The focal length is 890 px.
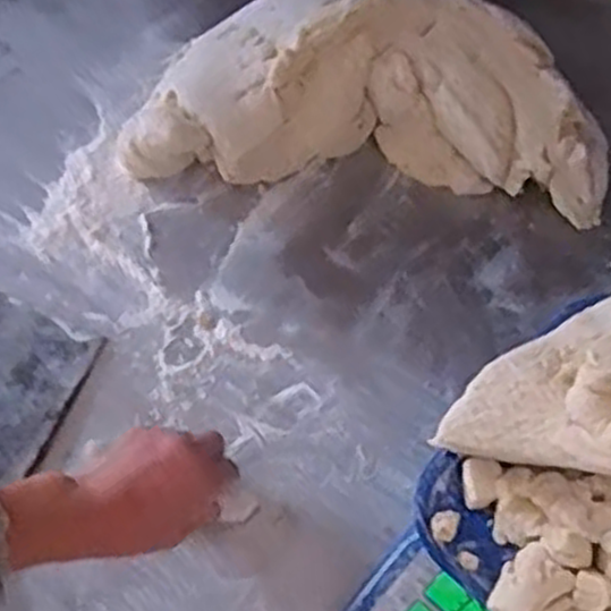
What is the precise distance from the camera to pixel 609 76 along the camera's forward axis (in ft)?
2.88

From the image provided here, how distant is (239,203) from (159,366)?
16.2 centimetres

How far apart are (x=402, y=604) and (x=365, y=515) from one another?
86mm

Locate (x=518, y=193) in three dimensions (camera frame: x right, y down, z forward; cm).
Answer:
(18.4, -9.6, 76.9)

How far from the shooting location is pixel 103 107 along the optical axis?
0.81 meters

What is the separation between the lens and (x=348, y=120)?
2.550 feet

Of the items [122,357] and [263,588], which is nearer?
[263,588]

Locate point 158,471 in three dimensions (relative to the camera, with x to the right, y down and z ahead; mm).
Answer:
(-94, 106, 571)

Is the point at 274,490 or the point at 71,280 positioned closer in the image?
the point at 274,490

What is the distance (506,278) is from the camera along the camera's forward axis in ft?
2.48

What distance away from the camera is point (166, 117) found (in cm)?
73.1

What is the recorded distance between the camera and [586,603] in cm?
52.8

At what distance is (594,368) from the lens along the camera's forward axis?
0.48 metres

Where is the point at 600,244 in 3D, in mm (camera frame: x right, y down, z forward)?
(255, -53, 768)

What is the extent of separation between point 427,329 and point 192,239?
0.21 meters

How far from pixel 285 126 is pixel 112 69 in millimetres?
189

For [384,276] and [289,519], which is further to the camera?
[384,276]

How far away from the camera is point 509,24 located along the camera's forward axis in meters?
0.75

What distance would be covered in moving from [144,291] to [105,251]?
51 millimetres

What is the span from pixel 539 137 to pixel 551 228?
3.22 inches

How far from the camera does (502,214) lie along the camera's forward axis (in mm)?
785
